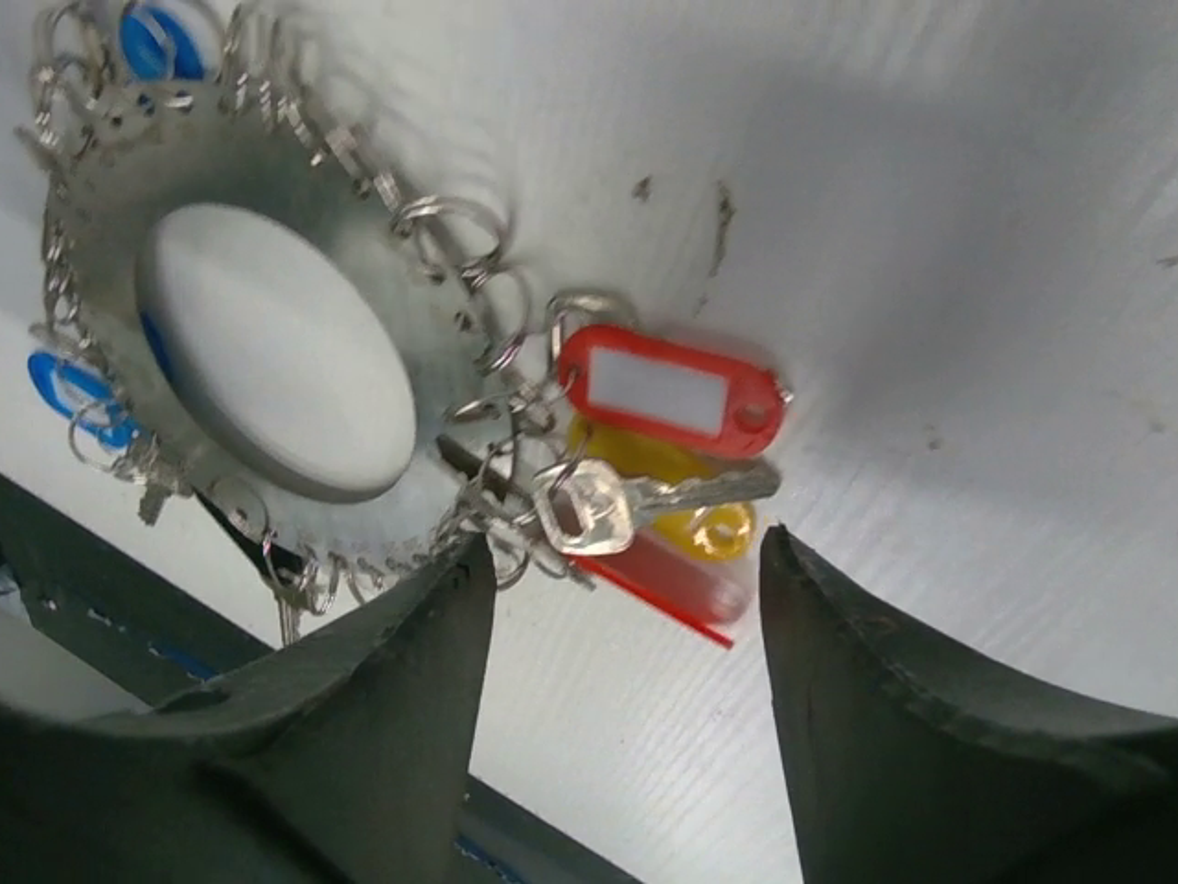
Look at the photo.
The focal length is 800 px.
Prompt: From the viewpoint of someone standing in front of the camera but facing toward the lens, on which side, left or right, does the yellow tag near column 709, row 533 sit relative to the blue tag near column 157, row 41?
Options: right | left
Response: left

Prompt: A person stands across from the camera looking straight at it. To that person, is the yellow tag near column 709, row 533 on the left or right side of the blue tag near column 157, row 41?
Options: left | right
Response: left

